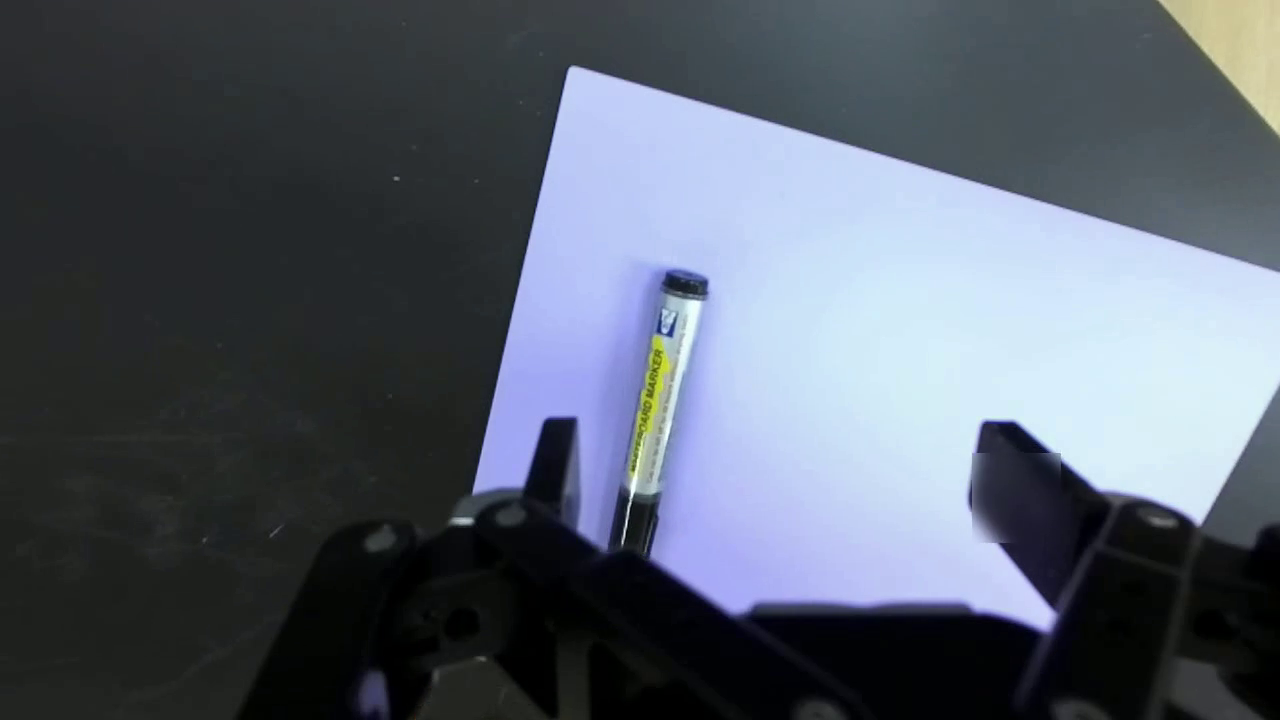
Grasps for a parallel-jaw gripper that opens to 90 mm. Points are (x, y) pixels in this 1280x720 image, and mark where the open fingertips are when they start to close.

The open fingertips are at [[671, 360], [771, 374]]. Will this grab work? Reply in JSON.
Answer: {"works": false, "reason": "finger_hits_object"}

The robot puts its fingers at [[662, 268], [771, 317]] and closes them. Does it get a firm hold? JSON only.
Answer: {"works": false, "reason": "off_balance"}

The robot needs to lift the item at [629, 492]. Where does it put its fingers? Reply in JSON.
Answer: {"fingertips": [[607, 396], [707, 411]]}

